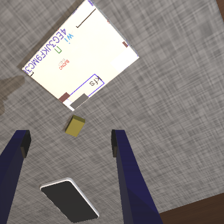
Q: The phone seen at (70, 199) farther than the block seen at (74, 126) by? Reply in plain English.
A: The front-to-back separation from the block seen at (74, 126) back to the phone seen at (70, 199) is 11.6 centimeters.
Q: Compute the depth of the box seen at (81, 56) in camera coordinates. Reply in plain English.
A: In camera coordinates, the box seen at (81, 56) has a depth of 25.4 centimeters.
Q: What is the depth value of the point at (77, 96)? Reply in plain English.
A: The point at (77, 96) is at a depth of 28.6 centimeters.
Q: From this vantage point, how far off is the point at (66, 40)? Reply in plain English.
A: Relative to the camera, the point at (66, 40) sits at a depth of 24.2 centimeters.
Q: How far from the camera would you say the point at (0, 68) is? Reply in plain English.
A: The depth of the point at (0, 68) is 27.9 centimeters.
